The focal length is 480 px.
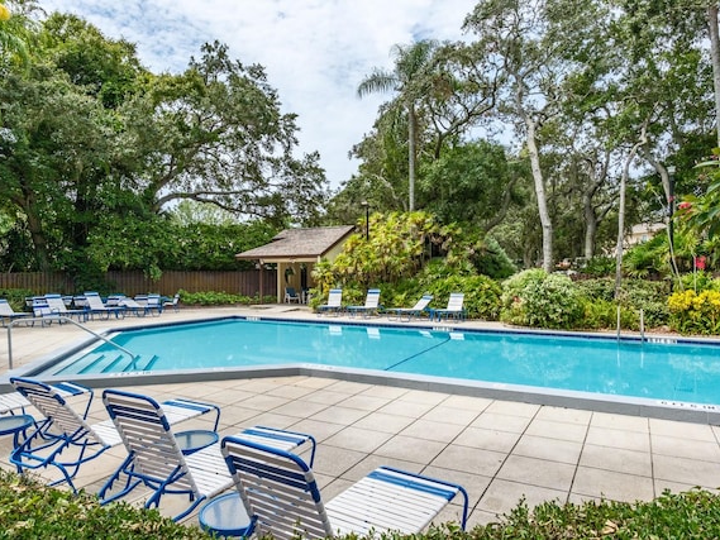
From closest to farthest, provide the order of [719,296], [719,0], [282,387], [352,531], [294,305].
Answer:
[352,531]
[282,387]
[719,296]
[719,0]
[294,305]

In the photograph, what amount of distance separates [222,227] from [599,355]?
1838cm

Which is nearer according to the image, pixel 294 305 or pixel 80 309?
pixel 80 309

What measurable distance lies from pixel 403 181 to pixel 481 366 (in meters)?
15.2

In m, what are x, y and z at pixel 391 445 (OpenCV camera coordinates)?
(0.29, 1.59, 4.30)

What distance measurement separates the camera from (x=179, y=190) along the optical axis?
2372 centimetres

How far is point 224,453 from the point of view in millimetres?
2177

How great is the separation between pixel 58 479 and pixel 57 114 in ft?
56.3

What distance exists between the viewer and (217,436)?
11.9 ft

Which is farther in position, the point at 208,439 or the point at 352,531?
the point at 208,439

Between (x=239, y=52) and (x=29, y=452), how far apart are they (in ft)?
73.7

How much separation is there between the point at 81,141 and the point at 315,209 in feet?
37.8

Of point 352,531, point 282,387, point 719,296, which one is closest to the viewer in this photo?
point 352,531

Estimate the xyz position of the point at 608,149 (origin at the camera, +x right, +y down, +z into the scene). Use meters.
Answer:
(9.77, -4.73, 18.56)

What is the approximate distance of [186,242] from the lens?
70.6 ft

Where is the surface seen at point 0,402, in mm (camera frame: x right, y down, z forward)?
(-3272, 1210, 4378)

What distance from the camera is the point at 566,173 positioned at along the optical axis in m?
27.3

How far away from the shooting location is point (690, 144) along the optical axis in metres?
18.7

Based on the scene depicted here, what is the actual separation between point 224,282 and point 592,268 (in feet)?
52.6

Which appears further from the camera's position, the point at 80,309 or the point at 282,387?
the point at 80,309

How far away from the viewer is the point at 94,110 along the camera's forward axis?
17996 mm

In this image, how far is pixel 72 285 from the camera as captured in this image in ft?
62.6

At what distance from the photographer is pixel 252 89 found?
21.9 meters
